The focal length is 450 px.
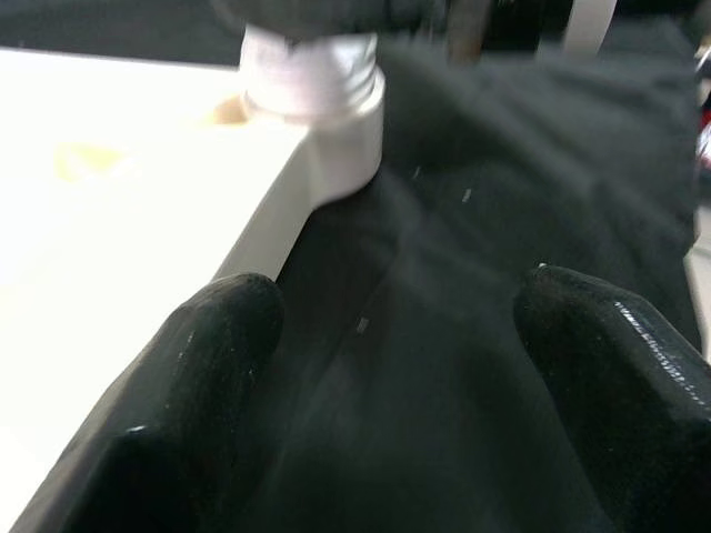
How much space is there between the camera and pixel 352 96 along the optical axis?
7.10 inches

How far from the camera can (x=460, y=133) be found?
0.24 meters

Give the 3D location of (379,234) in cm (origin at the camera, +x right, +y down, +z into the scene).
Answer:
(0.9, -1.4, 19.9)

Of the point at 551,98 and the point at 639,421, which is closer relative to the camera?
the point at 639,421

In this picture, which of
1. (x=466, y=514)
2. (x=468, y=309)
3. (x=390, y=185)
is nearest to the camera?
(x=466, y=514)

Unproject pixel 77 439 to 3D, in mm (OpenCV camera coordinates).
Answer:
(-36, 22, 56)

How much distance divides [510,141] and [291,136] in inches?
4.81

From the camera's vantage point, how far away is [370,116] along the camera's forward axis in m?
0.19

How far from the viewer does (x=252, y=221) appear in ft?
0.47

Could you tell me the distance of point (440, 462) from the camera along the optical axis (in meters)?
0.13

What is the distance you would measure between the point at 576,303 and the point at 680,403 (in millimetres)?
23

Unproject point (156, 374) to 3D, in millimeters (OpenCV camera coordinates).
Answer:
(-28, 15, 61)

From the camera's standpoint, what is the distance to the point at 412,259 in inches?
7.40

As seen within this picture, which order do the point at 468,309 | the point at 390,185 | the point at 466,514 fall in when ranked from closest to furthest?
1. the point at 466,514
2. the point at 468,309
3. the point at 390,185

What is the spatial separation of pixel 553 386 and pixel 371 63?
0.485ft

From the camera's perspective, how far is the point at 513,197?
0.21m

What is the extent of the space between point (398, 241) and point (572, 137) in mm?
126

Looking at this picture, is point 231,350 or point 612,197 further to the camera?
point 612,197

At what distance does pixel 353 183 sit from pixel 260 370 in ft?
0.43

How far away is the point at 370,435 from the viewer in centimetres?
13.7

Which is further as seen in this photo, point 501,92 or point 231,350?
point 501,92

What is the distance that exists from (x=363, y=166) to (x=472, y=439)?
125 millimetres

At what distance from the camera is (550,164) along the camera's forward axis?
0.742 feet
